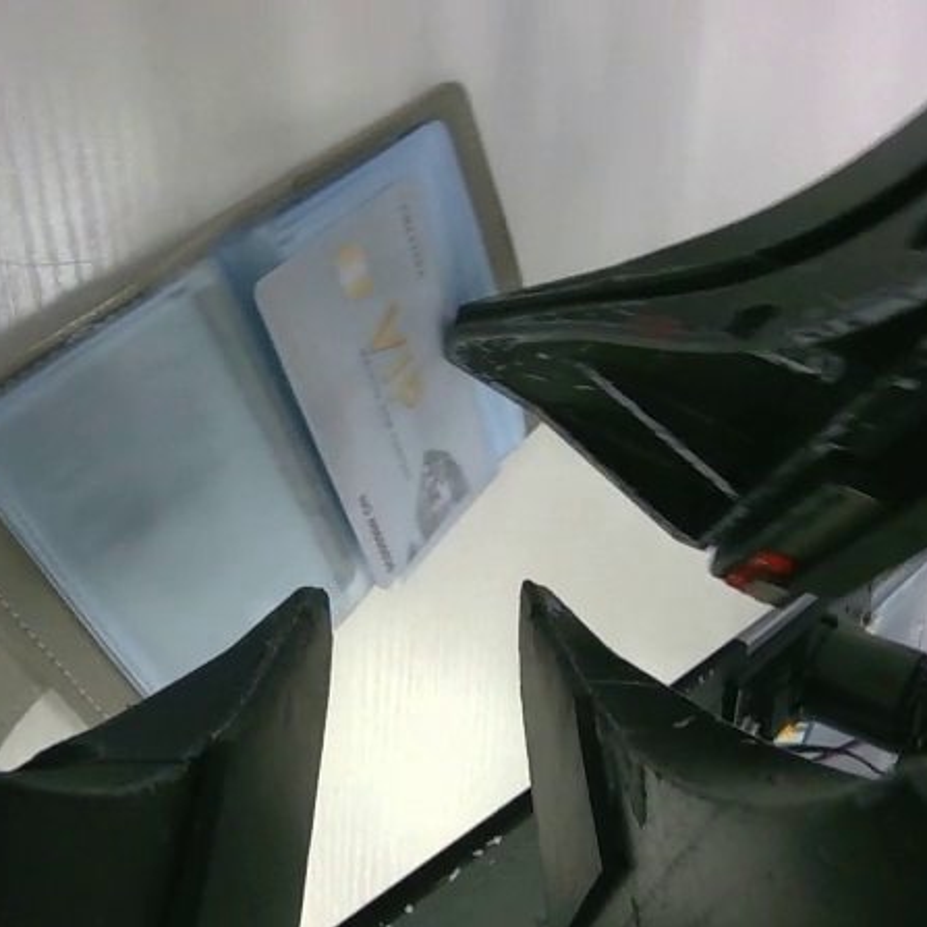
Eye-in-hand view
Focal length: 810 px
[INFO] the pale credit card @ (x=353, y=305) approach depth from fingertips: 6.9 cm.
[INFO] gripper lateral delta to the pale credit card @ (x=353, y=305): Left by 1.6 cm.
